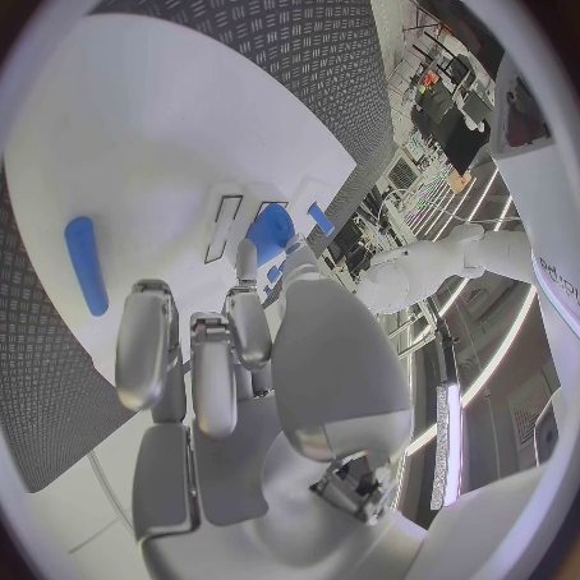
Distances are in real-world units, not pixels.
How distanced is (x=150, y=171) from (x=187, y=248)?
0.064 metres

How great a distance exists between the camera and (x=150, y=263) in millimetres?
97

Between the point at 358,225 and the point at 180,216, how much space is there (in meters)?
2.117

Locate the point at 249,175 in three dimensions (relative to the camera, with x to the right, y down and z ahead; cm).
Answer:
(-3.0, -7.1, 12.0)

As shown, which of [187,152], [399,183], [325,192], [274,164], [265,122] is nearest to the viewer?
[187,152]

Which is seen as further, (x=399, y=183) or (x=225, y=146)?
(x=399, y=183)

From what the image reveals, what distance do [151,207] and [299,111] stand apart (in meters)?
0.120

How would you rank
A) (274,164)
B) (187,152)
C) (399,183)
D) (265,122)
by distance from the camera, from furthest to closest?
(399,183), (274,164), (265,122), (187,152)

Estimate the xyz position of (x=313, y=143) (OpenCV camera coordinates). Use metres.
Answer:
(0.025, -0.120, 0.152)

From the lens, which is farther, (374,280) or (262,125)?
(374,280)

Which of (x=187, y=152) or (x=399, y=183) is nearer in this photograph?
(x=187, y=152)

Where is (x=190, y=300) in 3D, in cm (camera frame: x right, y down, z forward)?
(-11.3, 1.0, 17.7)

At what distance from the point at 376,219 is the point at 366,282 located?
0.497 meters

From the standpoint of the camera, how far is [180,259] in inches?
4.78

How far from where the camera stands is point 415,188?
2142 mm

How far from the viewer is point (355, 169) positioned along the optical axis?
0.303 metres

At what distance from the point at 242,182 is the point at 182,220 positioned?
51 millimetres

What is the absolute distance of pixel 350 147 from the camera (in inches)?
8.73

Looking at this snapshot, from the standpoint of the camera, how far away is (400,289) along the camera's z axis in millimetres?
325

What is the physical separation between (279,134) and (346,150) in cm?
16.0

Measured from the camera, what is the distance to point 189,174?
0.081 m

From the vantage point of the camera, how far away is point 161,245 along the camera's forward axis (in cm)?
9.7

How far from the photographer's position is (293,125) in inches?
4.53
